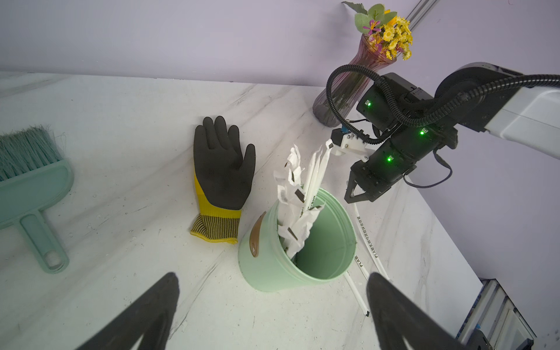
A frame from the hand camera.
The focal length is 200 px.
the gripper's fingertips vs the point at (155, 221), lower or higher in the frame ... lower
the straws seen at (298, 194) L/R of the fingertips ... right
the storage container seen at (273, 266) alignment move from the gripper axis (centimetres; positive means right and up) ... (-0.3, -9.8)
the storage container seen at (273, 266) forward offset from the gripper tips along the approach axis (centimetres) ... 8.9
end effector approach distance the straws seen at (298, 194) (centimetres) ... 6.5
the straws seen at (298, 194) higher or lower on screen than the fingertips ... higher
